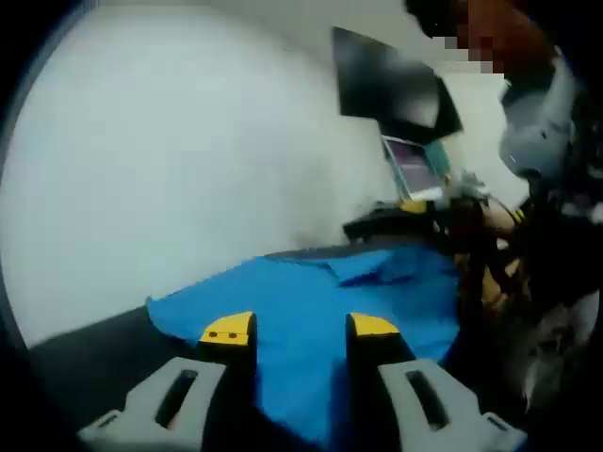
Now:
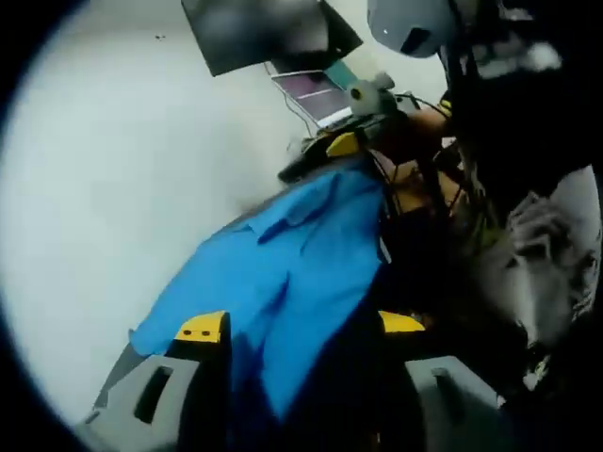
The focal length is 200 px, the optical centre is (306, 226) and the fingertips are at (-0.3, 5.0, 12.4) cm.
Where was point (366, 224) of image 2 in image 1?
[443, 304]
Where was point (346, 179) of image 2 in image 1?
[430, 257]
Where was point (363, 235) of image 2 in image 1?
[440, 314]
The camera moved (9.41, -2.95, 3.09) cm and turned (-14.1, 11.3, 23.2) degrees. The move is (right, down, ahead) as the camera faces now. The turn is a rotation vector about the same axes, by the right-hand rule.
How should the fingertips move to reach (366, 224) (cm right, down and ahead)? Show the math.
Match in image 1: (443, 304)
Lens distortion: too large to triangulate
Depth by eye ~ 19.4 cm
Right of the camera ~ 6.0 cm
Down from the camera ~ -0.2 cm
Offset = (right, down, depth) - fingertips = (6.0, -0.2, 19.4) - (-0.3, 5.0, 12.4) = (6.3, -5.2, 7.0) cm
Would the fingertips close on that exact spot? no
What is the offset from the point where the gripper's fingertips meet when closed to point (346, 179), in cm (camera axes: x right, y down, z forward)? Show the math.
Match in image 1: (430, 257)
Lens distortion: too large to triangulate
Depth by eye ~ 29.9 cm
Right of the camera ~ 6.2 cm
Down from the camera ~ -7.3 cm
Offset = (right, down, depth) - fingertips = (6.2, -7.3, 29.9) - (-0.3, 5.0, 12.4) = (6.5, -12.3, 17.5) cm
Would the fingertips close on that exact spot? no
